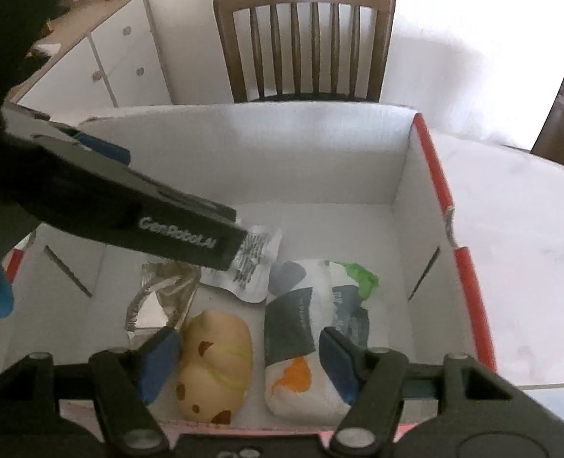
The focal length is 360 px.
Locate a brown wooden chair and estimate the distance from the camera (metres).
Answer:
(302, 36), 0.862 metres

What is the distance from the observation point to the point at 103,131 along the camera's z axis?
27.0 centimetres

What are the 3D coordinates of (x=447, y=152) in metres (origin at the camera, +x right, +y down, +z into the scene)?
(0.165, -0.078, 0.329)

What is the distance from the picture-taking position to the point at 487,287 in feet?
0.810

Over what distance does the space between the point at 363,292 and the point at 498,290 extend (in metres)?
0.113

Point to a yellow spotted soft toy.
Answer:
(215,365)

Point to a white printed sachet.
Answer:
(254,259)

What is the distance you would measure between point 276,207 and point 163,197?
19.9cm

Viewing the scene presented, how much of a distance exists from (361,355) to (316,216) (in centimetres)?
20.9

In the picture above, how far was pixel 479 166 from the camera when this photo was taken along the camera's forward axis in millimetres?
322

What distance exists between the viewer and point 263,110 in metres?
0.280

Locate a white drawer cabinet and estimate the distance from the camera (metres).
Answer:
[104, 60], 0.724 metres

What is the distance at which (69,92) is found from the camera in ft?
2.030

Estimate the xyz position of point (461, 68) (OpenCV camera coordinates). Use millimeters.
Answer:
(520, -468, 875)

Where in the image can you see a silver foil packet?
[157, 297]

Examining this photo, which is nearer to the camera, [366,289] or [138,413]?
[138,413]

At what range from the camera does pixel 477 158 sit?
12.92 inches

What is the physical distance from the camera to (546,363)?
0.686 ft

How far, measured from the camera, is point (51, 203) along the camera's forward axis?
0.091m

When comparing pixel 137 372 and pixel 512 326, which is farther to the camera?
pixel 512 326

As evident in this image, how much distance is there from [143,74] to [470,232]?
988 millimetres
